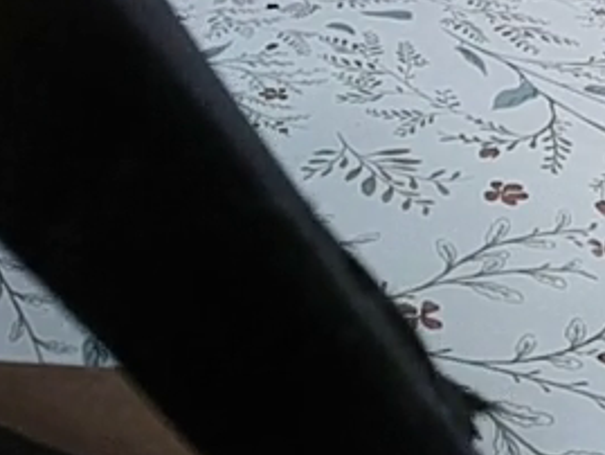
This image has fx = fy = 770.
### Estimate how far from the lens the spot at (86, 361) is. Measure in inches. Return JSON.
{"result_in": 8.3}

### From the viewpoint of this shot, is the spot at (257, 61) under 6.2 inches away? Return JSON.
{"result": false}

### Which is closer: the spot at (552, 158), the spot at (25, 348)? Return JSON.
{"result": "spot at (25, 348)"}

